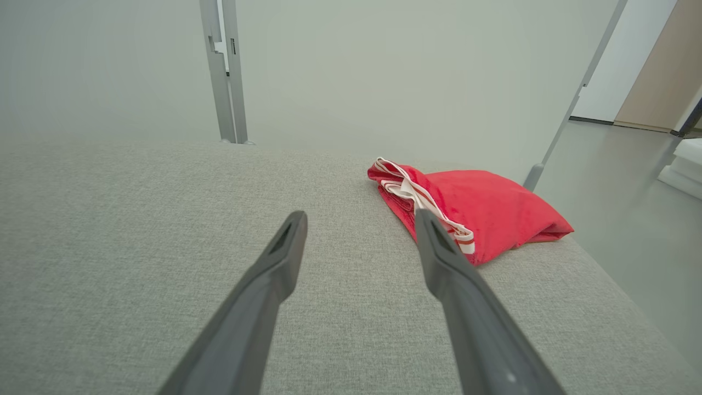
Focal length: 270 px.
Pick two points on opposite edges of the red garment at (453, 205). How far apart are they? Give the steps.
Actual size: about 22.1 cm
Edge pixels: (368, 170), (537, 241)
Size in the image = sqrt((537 - 368)^2 + (241 - 170)^2) = 183 px
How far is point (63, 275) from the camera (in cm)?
20.2
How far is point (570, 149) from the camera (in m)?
2.238
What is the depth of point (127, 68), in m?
0.665
